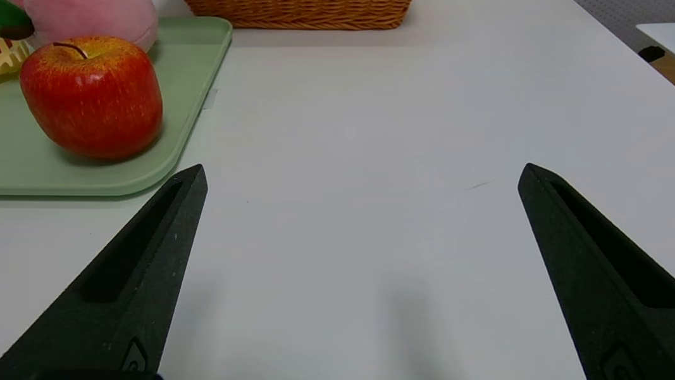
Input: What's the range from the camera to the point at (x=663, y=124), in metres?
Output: approx. 0.326 metres
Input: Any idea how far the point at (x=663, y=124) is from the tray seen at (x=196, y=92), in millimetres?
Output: approx. 374 millimetres
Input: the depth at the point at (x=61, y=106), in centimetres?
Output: approx. 23.0 centimetres
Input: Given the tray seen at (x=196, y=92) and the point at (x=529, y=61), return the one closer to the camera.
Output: the tray seen at (x=196, y=92)
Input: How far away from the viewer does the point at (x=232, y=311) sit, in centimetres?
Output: approx. 19.1 centimetres
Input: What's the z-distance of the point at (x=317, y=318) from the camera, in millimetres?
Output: approx. 189 millimetres
